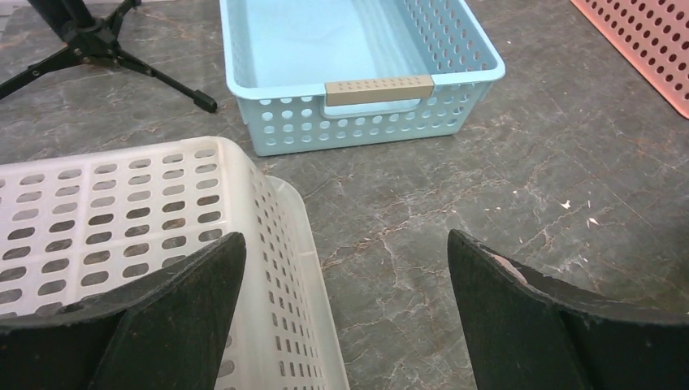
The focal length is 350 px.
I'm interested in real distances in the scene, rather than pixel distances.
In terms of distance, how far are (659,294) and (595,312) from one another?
0.948 feet

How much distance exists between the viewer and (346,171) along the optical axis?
1.007 ft

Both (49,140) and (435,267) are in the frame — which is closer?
(435,267)

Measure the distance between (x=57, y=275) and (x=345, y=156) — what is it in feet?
0.720

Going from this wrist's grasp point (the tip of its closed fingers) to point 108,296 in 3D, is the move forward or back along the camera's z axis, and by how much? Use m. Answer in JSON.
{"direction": "back", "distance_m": 0.067}

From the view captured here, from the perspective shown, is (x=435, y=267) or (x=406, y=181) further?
(x=406, y=181)

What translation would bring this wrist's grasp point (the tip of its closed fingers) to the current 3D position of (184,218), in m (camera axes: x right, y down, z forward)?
(-0.075, -0.008, 0.012)

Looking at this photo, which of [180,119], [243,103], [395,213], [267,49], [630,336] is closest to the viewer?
[630,336]

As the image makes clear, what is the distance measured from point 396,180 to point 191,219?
0.611 ft

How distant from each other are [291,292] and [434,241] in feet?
0.420

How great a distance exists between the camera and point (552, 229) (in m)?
0.294

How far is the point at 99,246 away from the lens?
0.150 meters

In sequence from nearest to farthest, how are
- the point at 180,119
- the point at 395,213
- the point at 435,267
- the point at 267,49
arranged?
the point at 435,267
the point at 395,213
the point at 180,119
the point at 267,49

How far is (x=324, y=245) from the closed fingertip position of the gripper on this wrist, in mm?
122

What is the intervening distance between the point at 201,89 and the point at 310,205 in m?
0.169

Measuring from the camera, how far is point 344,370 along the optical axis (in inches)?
8.78

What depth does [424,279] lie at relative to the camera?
10.29 inches

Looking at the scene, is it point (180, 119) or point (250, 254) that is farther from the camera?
point (180, 119)

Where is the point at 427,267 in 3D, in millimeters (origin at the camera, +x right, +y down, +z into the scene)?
(59, 54, 267)

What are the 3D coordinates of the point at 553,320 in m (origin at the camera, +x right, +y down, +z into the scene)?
(0.042, 0.026, 0.072)

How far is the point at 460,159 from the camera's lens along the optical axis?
1.065 feet

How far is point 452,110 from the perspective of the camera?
301 mm

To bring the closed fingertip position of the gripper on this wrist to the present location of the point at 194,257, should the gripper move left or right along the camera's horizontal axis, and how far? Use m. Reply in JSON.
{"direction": "left", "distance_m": 0.048}

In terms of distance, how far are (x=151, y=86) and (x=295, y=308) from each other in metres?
0.275

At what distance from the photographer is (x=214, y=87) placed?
1.135 feet

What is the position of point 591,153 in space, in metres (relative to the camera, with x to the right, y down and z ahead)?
(0.240, -0.043, 0.345)

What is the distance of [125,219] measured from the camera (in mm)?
157
